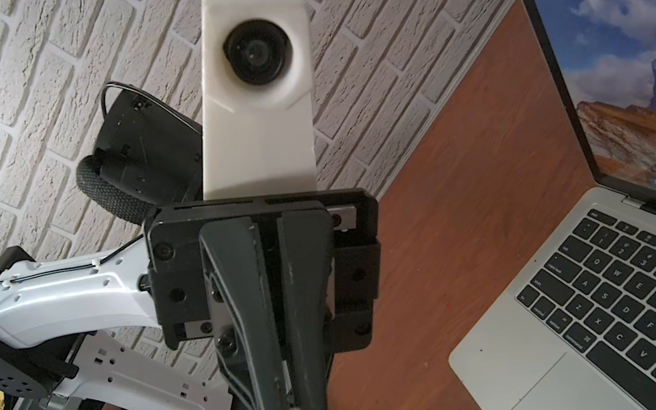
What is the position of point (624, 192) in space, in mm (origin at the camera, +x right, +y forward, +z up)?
(249, 347, 7)

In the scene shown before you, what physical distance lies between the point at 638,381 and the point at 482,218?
0.744ft

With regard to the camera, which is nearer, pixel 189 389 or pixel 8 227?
pixel 189 389

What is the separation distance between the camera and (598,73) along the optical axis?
0.279 metres

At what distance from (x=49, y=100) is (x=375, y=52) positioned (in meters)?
0.533

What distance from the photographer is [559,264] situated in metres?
0.364

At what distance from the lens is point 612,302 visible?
12.36 inches

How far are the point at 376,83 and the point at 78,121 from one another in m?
0.502

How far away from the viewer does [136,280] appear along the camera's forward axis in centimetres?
30.3

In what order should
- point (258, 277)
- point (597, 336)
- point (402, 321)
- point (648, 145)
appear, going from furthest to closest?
point (402, 321)
point (597, 336)
point (648, 145)
point (258, 277)

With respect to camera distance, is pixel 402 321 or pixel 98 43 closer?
pixel 402 321

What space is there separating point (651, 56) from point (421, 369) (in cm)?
33.3

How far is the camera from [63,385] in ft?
1.244

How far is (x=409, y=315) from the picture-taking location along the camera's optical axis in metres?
0.497

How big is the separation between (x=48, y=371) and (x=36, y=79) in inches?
16.85

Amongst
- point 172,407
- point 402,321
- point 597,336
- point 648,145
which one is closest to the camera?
point 648,145

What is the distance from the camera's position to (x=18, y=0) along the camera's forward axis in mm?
550

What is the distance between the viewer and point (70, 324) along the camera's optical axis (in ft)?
1.080

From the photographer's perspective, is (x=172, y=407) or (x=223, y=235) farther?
(x=172, y=407)

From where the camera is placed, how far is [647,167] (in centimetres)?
30.1

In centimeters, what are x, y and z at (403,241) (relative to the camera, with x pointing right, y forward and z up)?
(11.0, 58.4, -5.4)

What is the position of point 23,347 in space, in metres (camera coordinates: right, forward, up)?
(-0.297, 0.344, -0.130)
